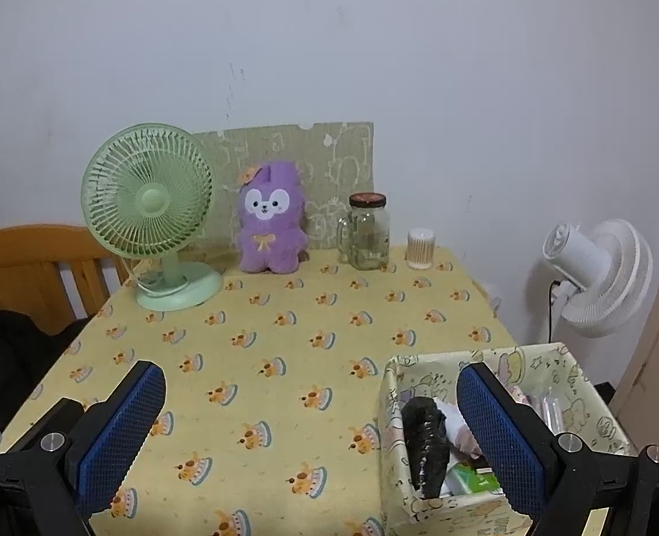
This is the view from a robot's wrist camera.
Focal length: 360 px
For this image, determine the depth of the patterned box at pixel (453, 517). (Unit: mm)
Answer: Seen from the camera, the patterned box at pixel (453, 517) lies at a depth of 189 millimetres.
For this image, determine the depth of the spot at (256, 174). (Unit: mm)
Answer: Seen from the camera, the spot at (256, 174) lies at a depth of 705 millimetres.
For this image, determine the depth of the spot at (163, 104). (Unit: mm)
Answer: Seen from the camera, the spot at (163, 104) lies at a depth of 658 millimetres.
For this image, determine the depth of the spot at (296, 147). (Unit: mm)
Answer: Seen from the camera, the spot at (296, 147) lies at a depth of 722 millimetres.
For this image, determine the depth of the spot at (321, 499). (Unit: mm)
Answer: Seen from the camera, the spot at (321, 499) lies at a depth of 283 millimetres.
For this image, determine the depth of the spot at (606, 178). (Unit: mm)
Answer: Seen from the camera, the spot at (606, 178) lies at a depth of 740 millimetres.
